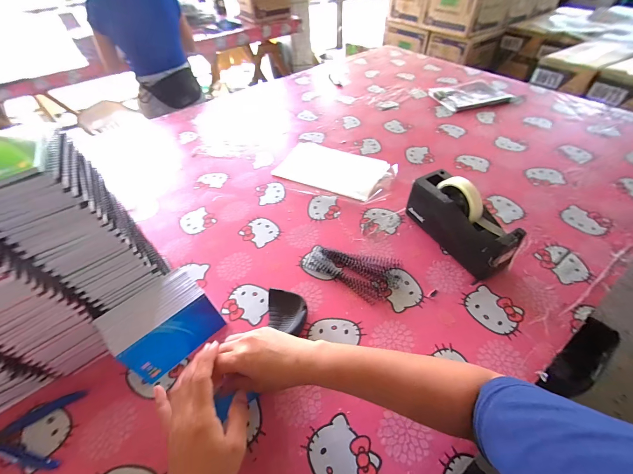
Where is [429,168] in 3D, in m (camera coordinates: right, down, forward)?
(0.286, -0.173, 0.694)

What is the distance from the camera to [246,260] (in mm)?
542

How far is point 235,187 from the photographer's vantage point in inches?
27.23

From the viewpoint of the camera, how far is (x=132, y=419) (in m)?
0.38

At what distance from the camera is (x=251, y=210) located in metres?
0.63

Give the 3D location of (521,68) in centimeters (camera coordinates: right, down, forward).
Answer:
(142.6, -117.3, 190.8)

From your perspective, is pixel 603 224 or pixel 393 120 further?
pixel 393 120

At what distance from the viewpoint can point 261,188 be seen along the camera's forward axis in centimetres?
68.4

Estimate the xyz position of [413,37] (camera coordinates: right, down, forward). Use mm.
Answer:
(730, -1507, 2068)

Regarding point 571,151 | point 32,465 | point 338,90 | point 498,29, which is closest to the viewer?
point 32,465

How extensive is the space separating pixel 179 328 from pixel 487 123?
0.96 metres

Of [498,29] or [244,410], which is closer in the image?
[244,410]

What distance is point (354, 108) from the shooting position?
93.2 cm

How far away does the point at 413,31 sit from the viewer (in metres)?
2.05

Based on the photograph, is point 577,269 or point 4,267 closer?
point 4,267

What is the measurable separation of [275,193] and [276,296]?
0.29 m

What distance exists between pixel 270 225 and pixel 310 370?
35.7 cm

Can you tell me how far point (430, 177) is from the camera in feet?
1.77

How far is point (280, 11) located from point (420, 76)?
127.2 cm

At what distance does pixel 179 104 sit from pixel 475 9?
1838 mm

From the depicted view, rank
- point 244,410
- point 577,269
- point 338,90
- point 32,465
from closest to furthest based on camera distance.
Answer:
point 244,410 < point 32,465 < point 577,269 < point 338,90

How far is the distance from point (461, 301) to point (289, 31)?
2.08m

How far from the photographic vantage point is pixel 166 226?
611 mm
